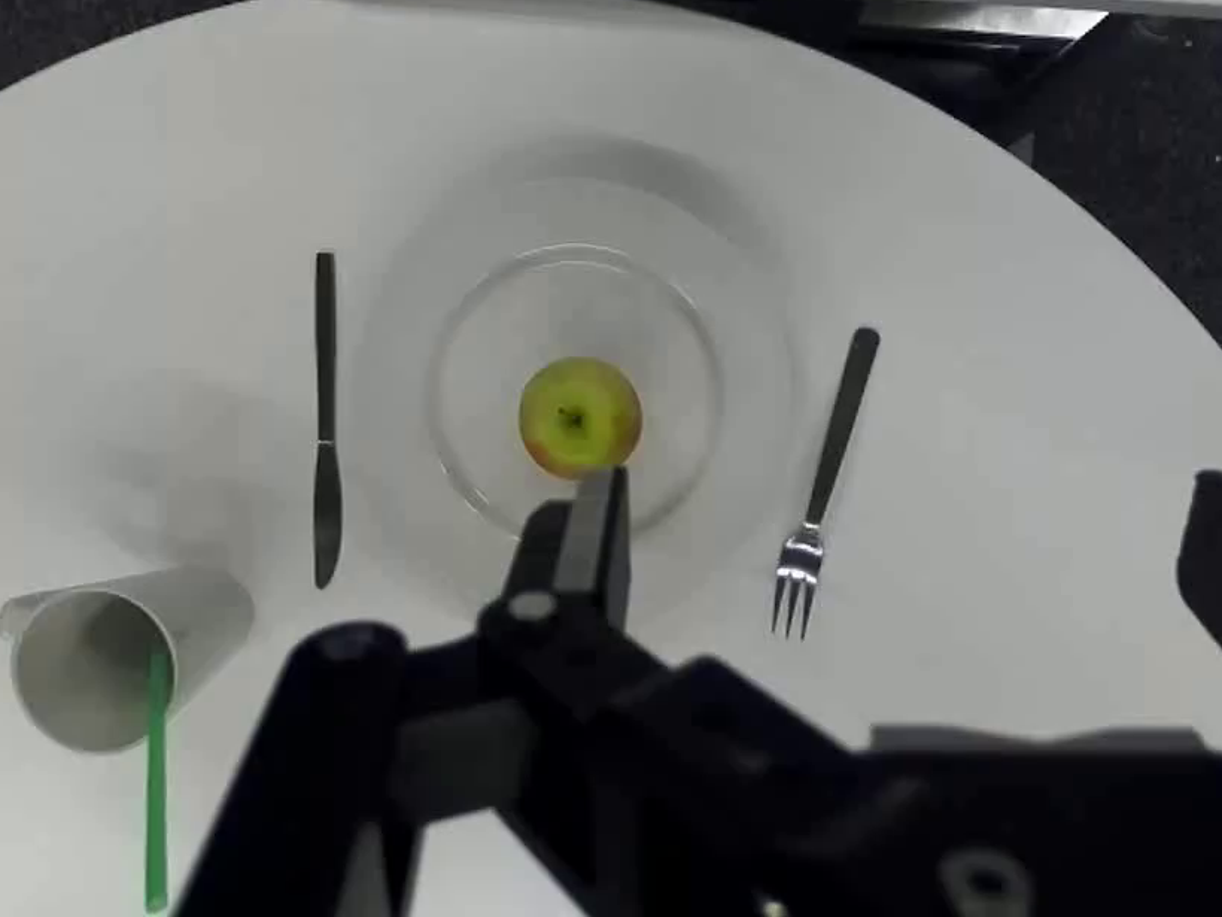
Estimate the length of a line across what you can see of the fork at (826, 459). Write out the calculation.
Actual size ≈ 18.7 cm
Edges: (784, 631), (859, 328)
Apparent size = √((859 - 784)² + (631 - 328)²) = 312 px
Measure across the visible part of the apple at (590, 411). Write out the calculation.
Actual size ≈ 6.5 cm
Edges: (521, 434), (637, 396)
Apparent size = √((637 - 521)² + (434 - 396)²) = 122 px
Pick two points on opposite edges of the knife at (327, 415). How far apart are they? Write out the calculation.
Actual size ≈ 20.1 cm
Edges: (327, 252), (327, 583)
Apparent size = 583 - 252 = 331 px
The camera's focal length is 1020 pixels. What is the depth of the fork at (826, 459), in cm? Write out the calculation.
Distance from the camera = focal length × actual size / apparent size = 1020 × 18.7 / 312 = 61.1 cm
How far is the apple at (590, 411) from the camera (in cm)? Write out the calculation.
Distance from the camera = focal length × actual size / apparent size = 1020 × 6.5 / 122 = 54.3 cm
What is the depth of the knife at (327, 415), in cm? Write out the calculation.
Distance from the camera = focal length × actual size / apparent size = 1020 × 20.1 / 331 = 61.9 cm
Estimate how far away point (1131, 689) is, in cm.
61.0
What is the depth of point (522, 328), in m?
0.603
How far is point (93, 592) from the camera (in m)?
0.517
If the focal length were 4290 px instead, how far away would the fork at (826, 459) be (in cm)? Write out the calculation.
Distance from the camera = focal length × actual size / apparent size = 4290 × 18.7 / 312 = 257.1 cm
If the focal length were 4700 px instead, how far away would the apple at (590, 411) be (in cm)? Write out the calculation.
Distance from the camera = focal length × actual size / apparent size = 4700 × 6.5 / 122 = 250.4 cm
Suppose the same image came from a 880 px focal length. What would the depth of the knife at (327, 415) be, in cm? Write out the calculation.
Distance from the camera = focal length × actual size / apparent size = 880 × 20.1 / 331 = 53.4 cm
